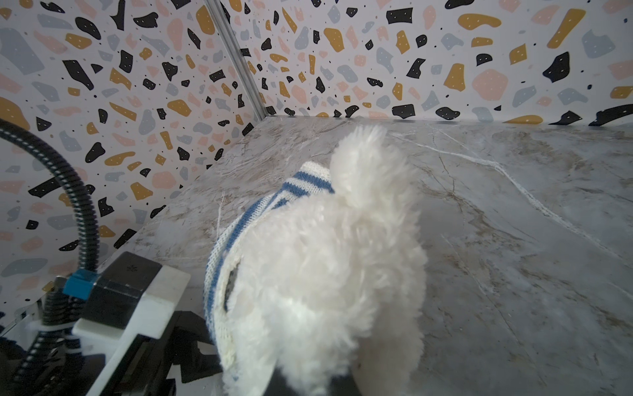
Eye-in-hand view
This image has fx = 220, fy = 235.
The camera depth at the surface at (433, 213) is 14.0 inches.
Looking through the camera, the surface at (327, 326) is about 2.5 inches away.
From where the picture was taken, the surface at (329, 84) is about 25.5 inches away.
The surface at (424, 156) is farther from the camera than the surface at (568, 210) by 5.9 inches.
